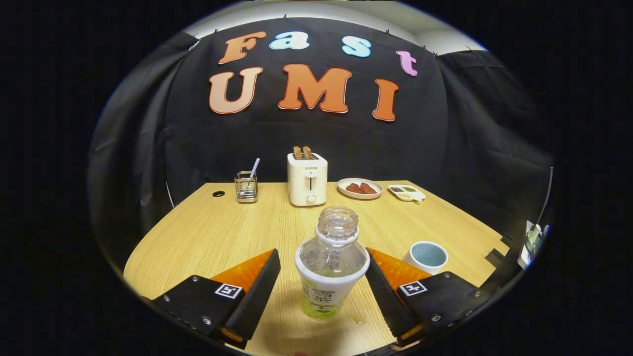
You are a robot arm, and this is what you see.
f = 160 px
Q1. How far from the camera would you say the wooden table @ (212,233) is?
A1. I'd say 0.309 m.

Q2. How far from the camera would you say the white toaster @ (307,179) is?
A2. I'd say 0.469 m.

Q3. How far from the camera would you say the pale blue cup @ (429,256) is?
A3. I'd say 0.205 m.

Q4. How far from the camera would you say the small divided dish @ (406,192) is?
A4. I'd say 0.672 m.

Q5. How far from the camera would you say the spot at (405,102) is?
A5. I'd say 0.782 m.

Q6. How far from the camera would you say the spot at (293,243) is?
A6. I'd say 0.319 m.

